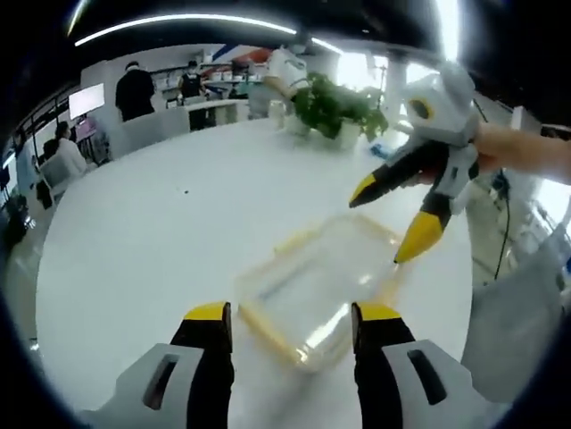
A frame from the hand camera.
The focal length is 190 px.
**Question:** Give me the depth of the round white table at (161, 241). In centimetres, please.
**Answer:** 25 centimetres

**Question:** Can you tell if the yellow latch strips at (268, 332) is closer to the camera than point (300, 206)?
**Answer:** Yep

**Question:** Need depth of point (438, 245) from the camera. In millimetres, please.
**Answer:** 302 millimetres

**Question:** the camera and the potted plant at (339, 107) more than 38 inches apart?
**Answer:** Nope

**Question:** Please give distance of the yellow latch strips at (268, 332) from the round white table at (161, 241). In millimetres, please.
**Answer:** 220 millimetres

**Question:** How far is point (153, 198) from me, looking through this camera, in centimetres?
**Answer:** 34 centimetres

